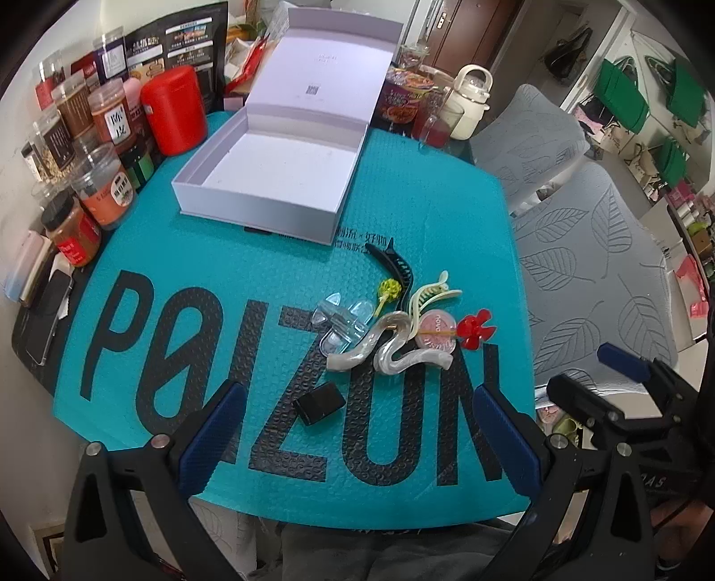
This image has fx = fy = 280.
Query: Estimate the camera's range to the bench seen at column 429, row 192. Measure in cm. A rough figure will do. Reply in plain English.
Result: Maybe 41 cm.
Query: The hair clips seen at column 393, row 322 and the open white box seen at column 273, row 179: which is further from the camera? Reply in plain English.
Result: The farther one is the open white box.
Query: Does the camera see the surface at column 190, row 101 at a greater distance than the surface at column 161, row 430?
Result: yep
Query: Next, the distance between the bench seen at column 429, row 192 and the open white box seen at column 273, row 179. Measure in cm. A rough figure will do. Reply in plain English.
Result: I get 25 cm.
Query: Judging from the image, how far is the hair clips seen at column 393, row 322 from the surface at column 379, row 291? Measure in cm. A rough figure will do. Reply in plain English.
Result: Roughly 5 cm.
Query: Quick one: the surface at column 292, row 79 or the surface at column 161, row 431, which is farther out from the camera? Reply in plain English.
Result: I think the surface at column 292, row 79.
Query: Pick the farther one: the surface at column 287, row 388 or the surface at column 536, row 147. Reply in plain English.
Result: The surface at column 536, row 147 is the farther one.
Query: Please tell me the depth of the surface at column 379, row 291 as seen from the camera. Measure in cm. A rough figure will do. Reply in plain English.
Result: Roughly 30 cm from the viewpoint.
